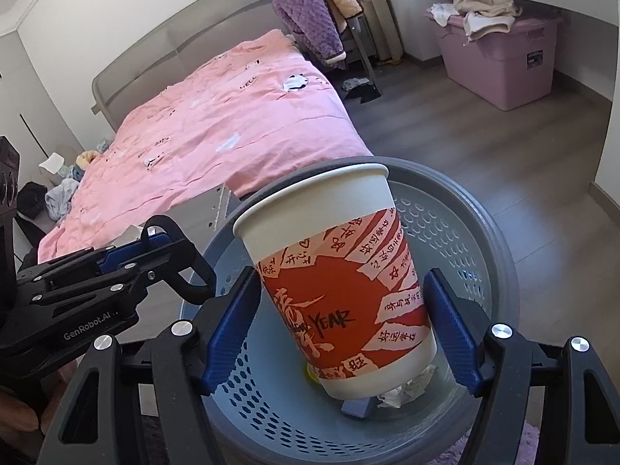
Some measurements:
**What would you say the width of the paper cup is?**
Roughly 2.1 inches.

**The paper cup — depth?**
Roughly 3.6 inches.

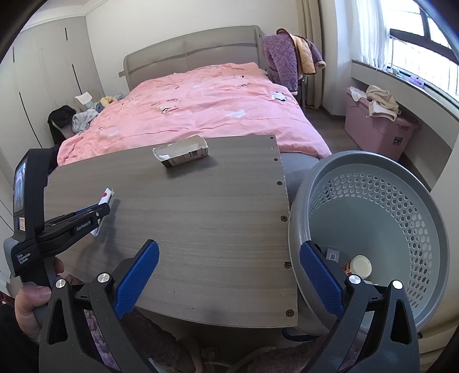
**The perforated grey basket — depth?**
Roughly 10.3 inches.

